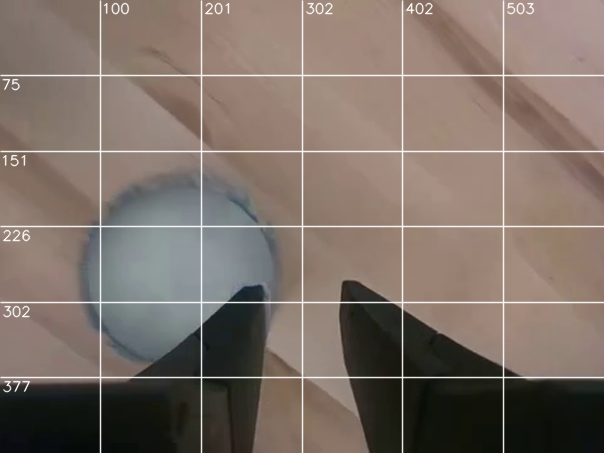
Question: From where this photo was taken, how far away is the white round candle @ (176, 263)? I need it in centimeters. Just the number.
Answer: 14.6

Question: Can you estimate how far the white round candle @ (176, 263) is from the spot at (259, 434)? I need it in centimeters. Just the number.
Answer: 7.9

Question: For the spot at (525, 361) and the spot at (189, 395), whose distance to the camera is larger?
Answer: spot at (525, 361)

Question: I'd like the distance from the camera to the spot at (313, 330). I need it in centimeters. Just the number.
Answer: 16.3

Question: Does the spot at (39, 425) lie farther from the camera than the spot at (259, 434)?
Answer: nope

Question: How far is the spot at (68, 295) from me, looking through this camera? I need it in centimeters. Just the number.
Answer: 14.6

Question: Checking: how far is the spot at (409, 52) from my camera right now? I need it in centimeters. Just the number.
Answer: 15.5

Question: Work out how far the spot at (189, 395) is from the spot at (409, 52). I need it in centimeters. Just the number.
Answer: 15.3

